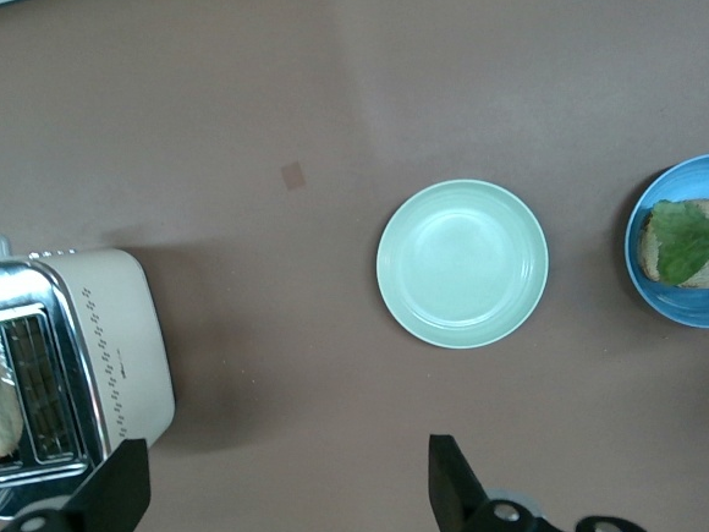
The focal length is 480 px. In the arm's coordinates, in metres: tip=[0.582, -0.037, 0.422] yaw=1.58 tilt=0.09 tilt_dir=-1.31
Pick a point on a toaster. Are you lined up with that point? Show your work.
Toaster: at (69, 318)
Spot straight below the gripper: (343, 280)
Gap right in the image ≈ -0.242 m
Gap up in the image ≈ -0.008 m
Image right, in the arm's axes = (cos(yaw), sin(yaw)) = (cos(1.58), sin(1.58)) = (-0.009, 1.000)
Image up, in the arm's axes = (-sin(yaw), cos(yaw)) = (-1.000, -0.009)
Move = gap right * image right + gap up * image up = -0.242 * (-0.009, 1.000) + (-0.008) * (-1.000, -0.009) = (0.010, -0.242) m
New position = tip + move = (0.582, -0.037) + (0.010, -0.242) = (0.592, -0.279) m
Length of the move = sqrt(0.010^2 + (-0.242)^2) = 0.242 m
Lined up (within 0.02 m)? 0.242 >= 0.02, so no
